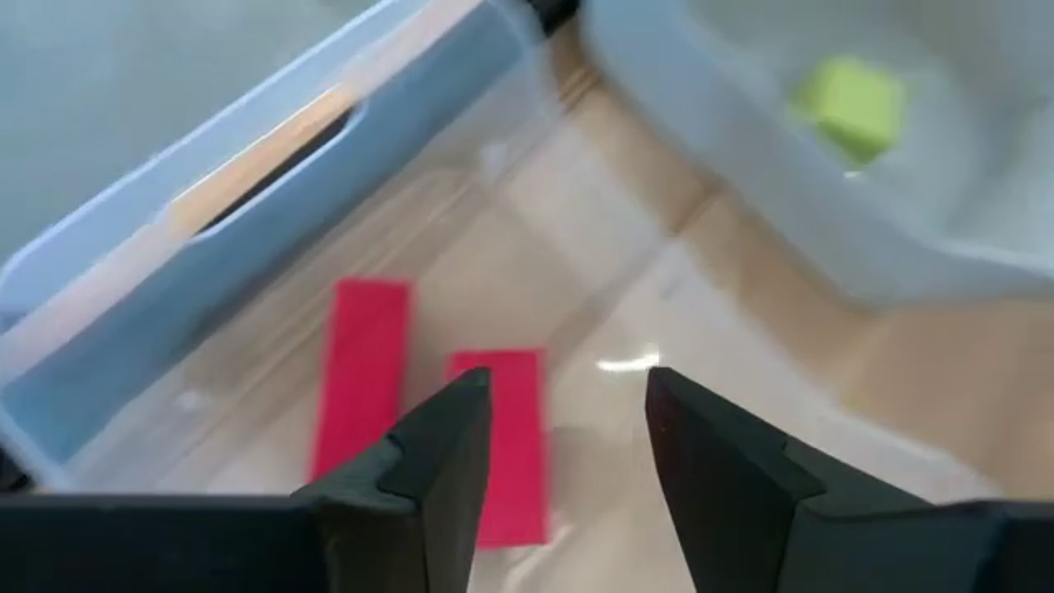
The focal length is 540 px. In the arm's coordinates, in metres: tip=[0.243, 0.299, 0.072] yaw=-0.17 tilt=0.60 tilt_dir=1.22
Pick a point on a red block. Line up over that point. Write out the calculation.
Red block: pixel (517, 496)
Where the gripper would land: (538, 407)
Gap right in the image ≈ -0.006 m
Gap up in the image ≈ -0.027 m
Image right, in the arm's axes = (cos(yaw), sin(yaw)) = (cos(-0.17), sin(-0.17)) = (0.986, -0.169)
Image up, in the arm's axes = (-sin(yaw), cos(yaw)) = (0.169, 0.986)
Move = gap right × image right + gap up × image up = -0.006 × (0.986, -0.169) + (-0.027) × (0.169, 0.986) = (-0.010, -0.026) m
New position = tip + move = (0.243, 0.299) + (-0.010, -0.026) = (0.233, 0.273) m
Distance to move = √((-0.010)² + (-0.026)²) = 0.028 m
Lined up before the move (within 0.02 m)? 0.028 ≥ 0.02, so no
